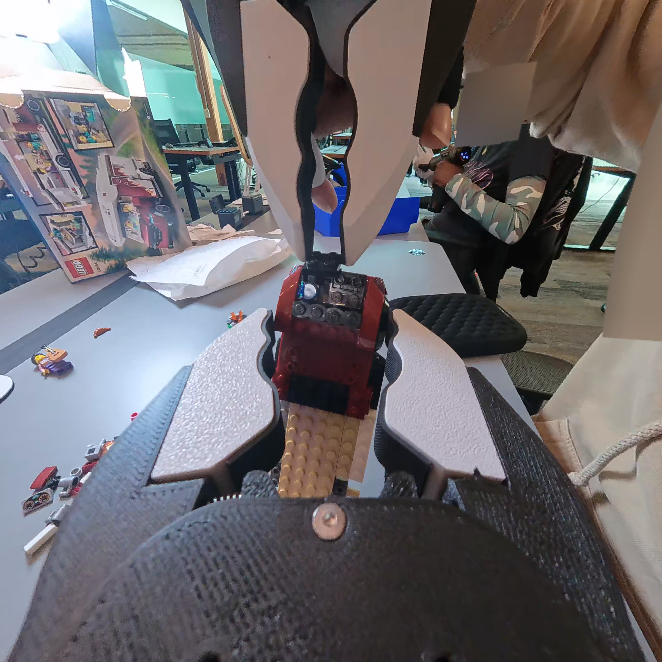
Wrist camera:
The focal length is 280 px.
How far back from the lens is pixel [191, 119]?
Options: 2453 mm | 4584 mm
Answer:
4584 mm
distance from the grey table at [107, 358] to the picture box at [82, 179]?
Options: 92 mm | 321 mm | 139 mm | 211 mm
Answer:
321 mm
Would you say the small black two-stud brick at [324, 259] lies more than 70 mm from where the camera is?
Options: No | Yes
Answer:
Yes
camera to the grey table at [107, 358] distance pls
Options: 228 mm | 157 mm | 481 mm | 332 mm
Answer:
332 mm
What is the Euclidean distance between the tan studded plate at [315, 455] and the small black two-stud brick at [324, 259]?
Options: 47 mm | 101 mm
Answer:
101 mm
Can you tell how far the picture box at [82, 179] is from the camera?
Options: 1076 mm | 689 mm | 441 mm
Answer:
441 mm
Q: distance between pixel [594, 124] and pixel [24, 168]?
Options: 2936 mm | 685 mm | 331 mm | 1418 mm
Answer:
685 mm
